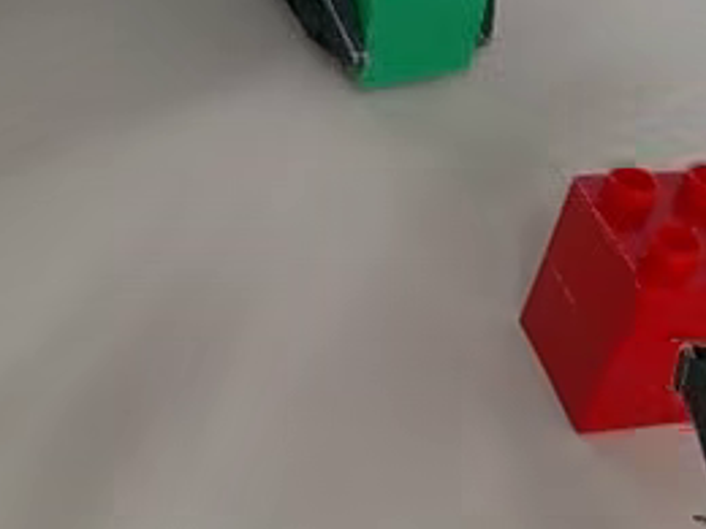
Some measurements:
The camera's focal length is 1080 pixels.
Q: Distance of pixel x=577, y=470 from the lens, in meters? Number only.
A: 0.199
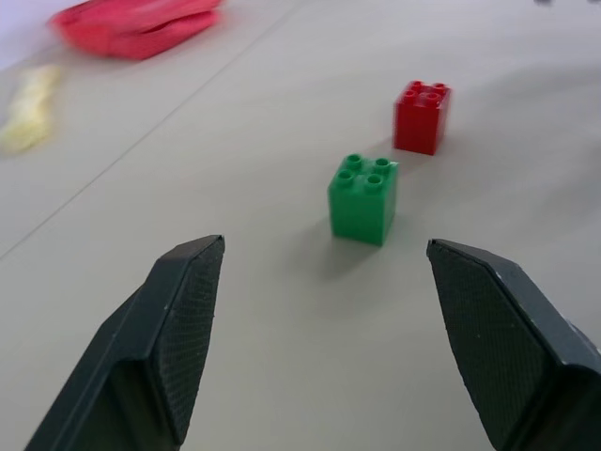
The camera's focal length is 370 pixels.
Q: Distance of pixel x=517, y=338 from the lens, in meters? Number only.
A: 0.063
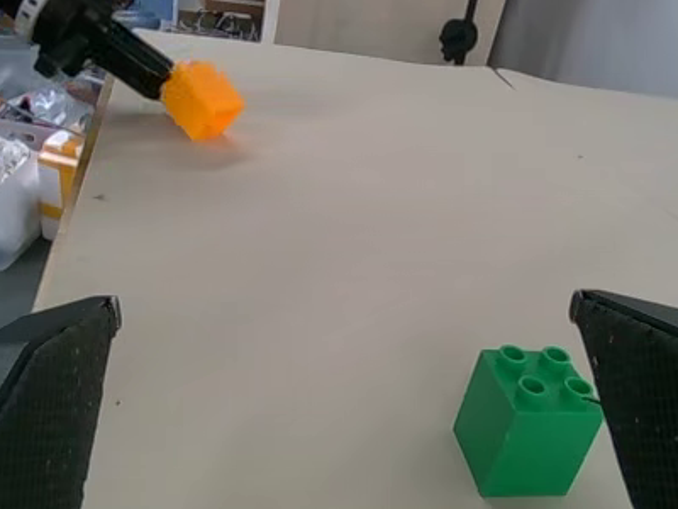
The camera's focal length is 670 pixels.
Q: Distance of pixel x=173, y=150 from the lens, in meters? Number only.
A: 0.428
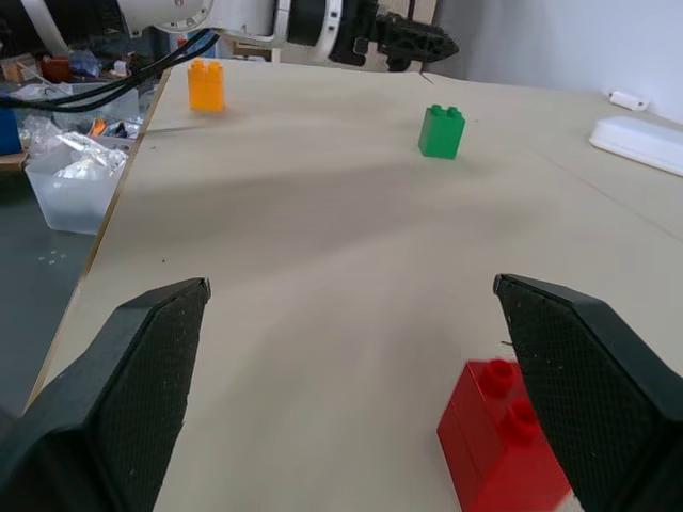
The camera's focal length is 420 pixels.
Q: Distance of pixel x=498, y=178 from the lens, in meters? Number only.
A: 0.386
